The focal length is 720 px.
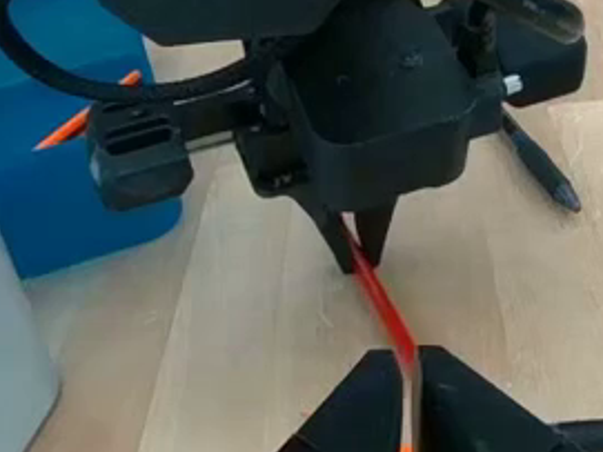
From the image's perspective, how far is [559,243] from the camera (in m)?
0.315

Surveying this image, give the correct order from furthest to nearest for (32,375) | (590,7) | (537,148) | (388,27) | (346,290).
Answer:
(590,7) > (537,148) > (346,290) > (32,375) > (388,27)

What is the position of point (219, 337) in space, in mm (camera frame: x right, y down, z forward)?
(-35, 48, 307)

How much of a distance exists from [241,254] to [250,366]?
2.79 inches

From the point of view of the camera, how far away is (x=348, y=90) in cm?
21.6

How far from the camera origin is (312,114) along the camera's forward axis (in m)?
0.217

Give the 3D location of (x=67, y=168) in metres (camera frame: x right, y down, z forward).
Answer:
(-0.104, -0.025, 0.329)

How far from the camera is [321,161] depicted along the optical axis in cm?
21.7

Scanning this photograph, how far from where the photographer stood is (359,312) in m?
0.303

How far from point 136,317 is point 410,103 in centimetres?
17.5

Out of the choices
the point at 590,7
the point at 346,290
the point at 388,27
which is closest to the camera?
the point at 388,27

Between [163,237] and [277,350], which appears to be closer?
[277,350]

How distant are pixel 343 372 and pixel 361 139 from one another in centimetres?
11.1

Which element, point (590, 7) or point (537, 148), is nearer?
point (537, 148)

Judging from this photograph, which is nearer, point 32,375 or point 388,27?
point 388,27

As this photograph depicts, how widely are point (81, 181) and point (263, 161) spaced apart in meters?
0.109

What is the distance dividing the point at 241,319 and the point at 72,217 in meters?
0.099

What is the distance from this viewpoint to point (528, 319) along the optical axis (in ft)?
0.929

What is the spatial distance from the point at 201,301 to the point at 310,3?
0.195m

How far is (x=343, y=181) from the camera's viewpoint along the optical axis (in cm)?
21.4

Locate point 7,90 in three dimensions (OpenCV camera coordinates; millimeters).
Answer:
(-211, -97, 533)

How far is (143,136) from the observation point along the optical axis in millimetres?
262

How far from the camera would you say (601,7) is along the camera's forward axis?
485 millimetres
